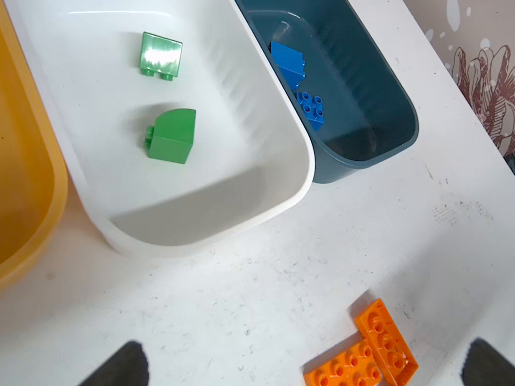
**If the gripper needs to retreat from the green brick near (170,136), does it go right or left from the camera's viewpoint?**
Right

**Would a small move of the gripper to the camera's left take it farther from the green brick near (170,136)?**
No

**If this photo were cropped to just its left half, would most of the orange lego near (378,329) survive the crop?**
No

**If this photo were printed mirror-reversed across a two-page spread, which page would the orange brick near (342,379) be on, right or left?**
Left

**Would a rule saying the gripper must be to the right of the orange lego near (378,329), in the camera's view, be satisfied?**
No

**When handing tools across in bottom-to-top image order, which of the orange lego near (378,329) or the green brick near (170,136) passes over first?**
The orange lego

